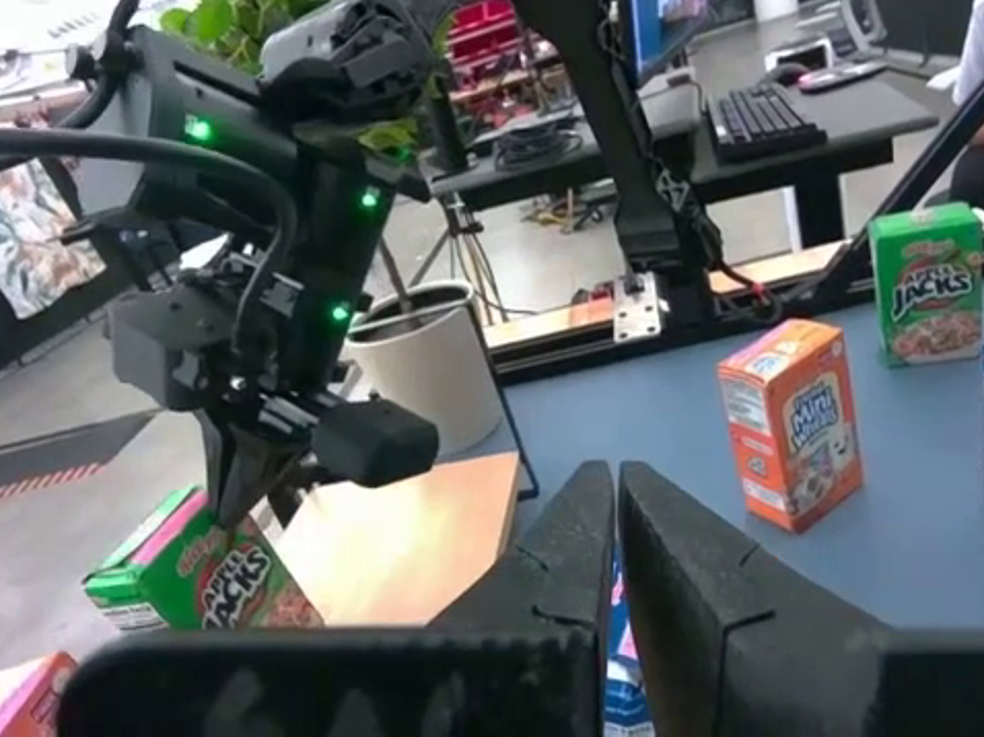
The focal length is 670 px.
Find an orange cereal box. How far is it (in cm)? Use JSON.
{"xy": [787, 394], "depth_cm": 39.9}
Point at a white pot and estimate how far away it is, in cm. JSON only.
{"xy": [427, 367], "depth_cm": 58.7}
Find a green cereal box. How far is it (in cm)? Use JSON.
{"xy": [925, 241], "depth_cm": 50.5}
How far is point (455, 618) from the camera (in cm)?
6.0
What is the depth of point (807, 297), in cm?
67.1
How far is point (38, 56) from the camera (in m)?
4.178
